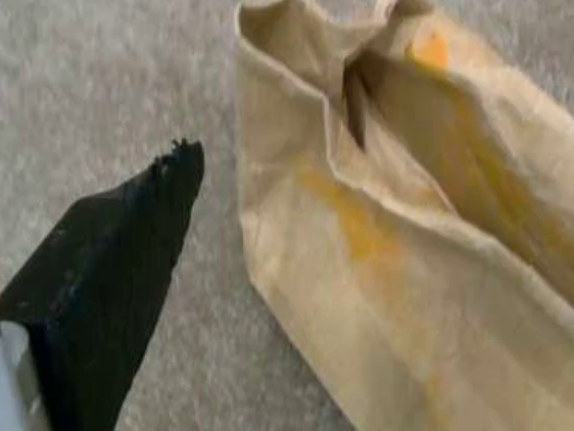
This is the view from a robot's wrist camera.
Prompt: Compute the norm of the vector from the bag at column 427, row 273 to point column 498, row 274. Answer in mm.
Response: 22 mm

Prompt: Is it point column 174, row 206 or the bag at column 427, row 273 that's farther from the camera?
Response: The bag at column 427, row 273

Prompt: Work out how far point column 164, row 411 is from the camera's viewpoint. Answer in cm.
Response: 18.6 cm

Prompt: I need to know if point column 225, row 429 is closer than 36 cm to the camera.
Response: Yes

